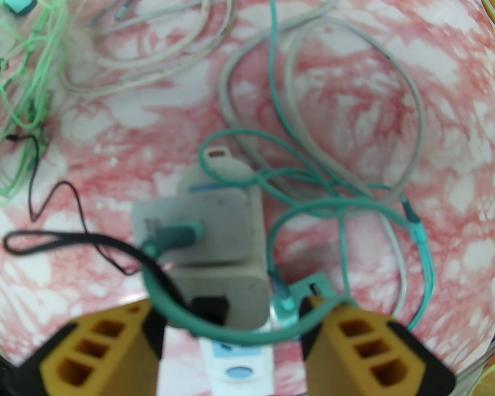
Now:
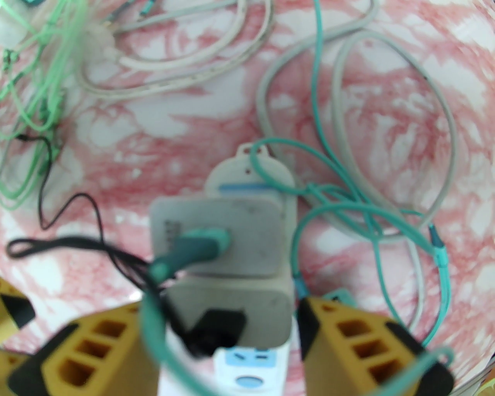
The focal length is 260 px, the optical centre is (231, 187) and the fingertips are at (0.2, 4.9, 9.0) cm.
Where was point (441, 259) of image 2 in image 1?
[419, 235]
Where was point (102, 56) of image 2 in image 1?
[83, 59]
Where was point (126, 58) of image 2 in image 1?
[102, 59]
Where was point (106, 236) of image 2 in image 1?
[89, 223]
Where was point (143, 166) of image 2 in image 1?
[119, 155]
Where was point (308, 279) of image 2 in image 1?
[278, 256]
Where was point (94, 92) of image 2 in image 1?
[76, 91]
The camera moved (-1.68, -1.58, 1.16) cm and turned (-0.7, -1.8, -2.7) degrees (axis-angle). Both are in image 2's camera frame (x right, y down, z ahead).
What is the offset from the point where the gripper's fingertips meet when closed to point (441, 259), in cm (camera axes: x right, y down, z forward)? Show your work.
Same point in image 1: (419, 235)
Lens distortion: too large to triangulate
Depth: about 14.6 cm
Right of the camera: about 17.0 cm
Down from the camera: about 5.8 cm
From the fingertips = (right, down, depth) - fingertips = (17.0, 5.8, 14.6) - (0.2, 4.9, 9.0) = (16.8, 0.9, 5.6) cm
Between the fingers? no
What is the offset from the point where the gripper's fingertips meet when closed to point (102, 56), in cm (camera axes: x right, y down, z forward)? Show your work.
Same point in image 1: (83, 59)
Lens distortion: small
With the camera's turn undone = (83, 59) rotated by (0.7, 1.8, 2.7) degrees = (99, 51)
Parallax in y = 51 - 56 = -5 px, too small to triangulate
Depth: about 15.8 cm
Right of the camera: about -9.9 cm
Down from the camera: about -10.0 cm
From the fingertips = (right, down, depth) - fingertips = (-9.9, -10.0, 15.8) - (0.2, 4.9, 9.0) = (-10.1, -14.9, 6.8) cm
Between the fingers? no
